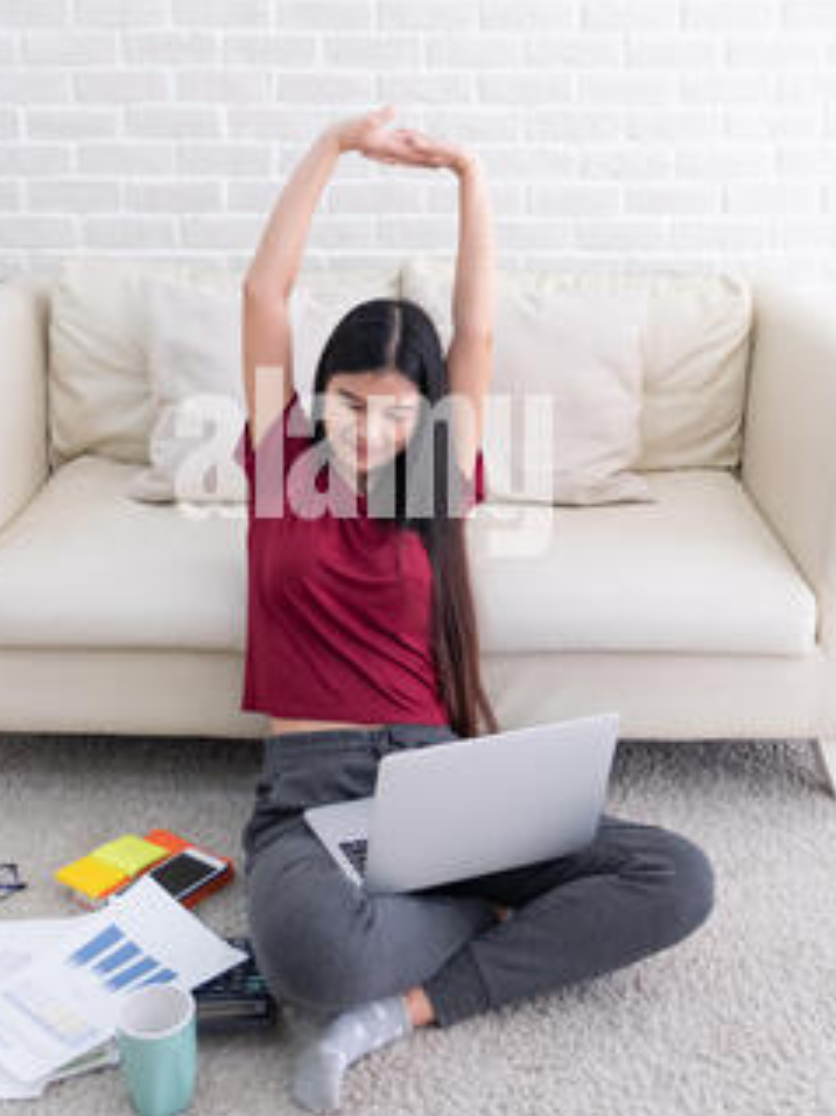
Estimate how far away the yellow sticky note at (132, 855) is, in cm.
201.1
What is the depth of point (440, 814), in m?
1.628
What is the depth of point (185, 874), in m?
1.947
